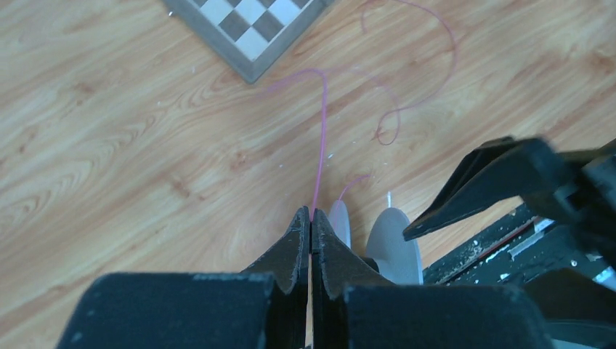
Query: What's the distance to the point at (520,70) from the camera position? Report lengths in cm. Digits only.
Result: 45.4
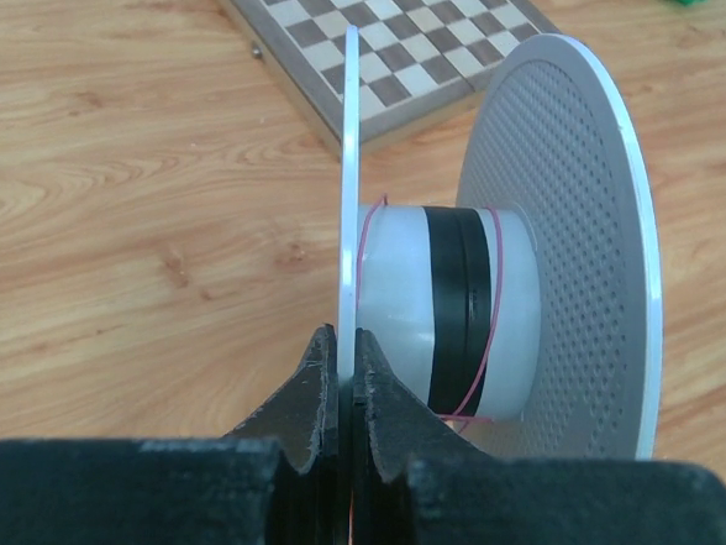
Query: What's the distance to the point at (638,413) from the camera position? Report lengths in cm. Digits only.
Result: 11.1
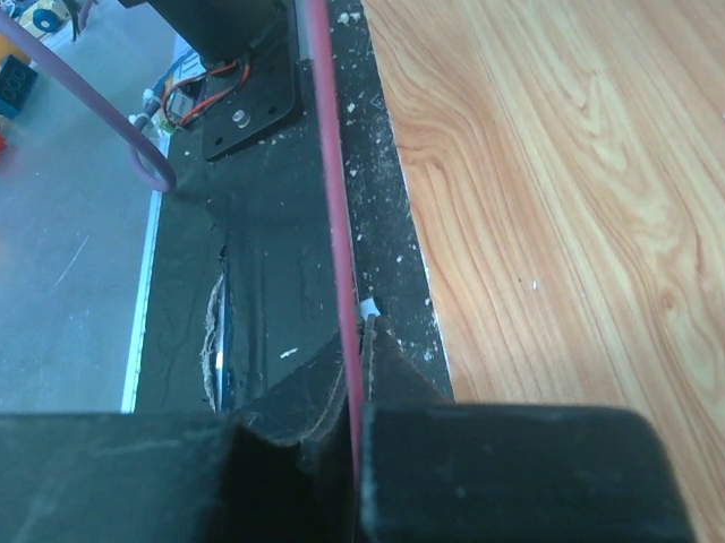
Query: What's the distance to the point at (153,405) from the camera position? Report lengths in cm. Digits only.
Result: 23.1
